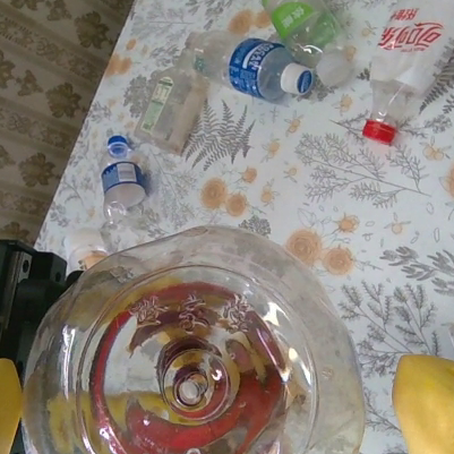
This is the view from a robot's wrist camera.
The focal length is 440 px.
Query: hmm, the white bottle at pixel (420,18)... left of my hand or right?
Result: right
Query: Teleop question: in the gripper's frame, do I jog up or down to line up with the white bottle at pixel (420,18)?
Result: up
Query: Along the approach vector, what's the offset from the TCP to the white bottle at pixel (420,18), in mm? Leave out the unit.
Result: 357
